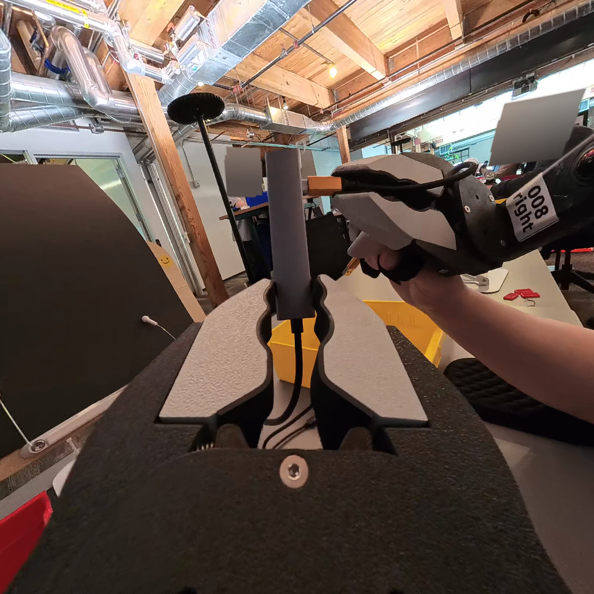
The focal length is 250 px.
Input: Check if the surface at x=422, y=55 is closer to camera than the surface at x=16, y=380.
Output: No.
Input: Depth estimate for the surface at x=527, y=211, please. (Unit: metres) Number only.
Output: 0.185
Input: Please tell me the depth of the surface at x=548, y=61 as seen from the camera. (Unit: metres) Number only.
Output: 3.958
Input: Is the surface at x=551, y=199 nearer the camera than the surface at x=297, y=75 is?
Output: Yes.
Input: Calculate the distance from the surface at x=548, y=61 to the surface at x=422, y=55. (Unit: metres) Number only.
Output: 1.892
